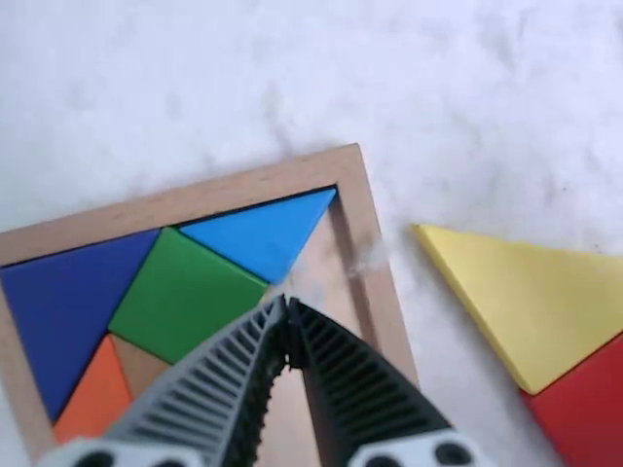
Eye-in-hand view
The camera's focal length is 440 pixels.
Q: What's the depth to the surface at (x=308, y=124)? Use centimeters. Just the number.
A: 13.9
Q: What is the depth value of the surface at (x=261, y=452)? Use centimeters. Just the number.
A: 14.6
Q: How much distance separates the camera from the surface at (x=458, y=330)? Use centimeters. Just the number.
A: 14.8
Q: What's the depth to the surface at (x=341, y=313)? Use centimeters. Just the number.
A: 14.3
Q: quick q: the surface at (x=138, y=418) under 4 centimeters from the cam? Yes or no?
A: No
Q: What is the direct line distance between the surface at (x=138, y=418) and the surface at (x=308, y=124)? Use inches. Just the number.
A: 3.7
